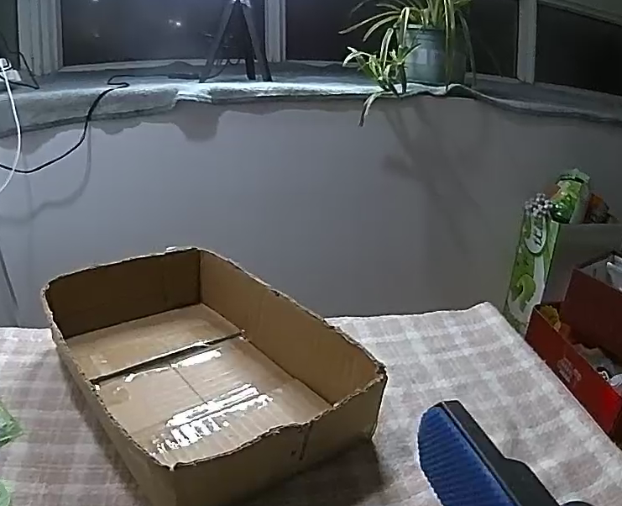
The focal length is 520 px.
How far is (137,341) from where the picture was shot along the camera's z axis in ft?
1.430

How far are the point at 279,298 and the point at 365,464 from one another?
0.152 m

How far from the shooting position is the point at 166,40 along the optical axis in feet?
4.701

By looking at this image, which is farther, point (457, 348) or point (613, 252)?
point (613, 252)

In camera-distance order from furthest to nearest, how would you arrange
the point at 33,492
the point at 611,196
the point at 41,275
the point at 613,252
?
1. the point at 611,196
2. the point at 613,252
3. the point at 41,275
4. the point at 33,492

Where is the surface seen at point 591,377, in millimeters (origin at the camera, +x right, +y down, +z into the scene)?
(458, 192, 725)

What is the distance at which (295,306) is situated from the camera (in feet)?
1.319

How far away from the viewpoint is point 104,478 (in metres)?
0.293

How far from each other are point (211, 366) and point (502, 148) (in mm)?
705

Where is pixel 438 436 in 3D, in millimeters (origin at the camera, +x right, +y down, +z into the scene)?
(29, 39, 106)

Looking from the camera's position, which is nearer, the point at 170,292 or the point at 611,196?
the point at 170,292

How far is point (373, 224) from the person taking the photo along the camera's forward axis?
0.900 meters

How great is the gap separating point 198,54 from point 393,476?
4.676 feet

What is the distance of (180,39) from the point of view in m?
1.439

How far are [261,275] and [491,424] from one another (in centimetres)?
57.9

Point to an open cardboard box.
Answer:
[212,375]

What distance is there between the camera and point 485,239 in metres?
0.958

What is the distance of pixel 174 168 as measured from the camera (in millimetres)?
798
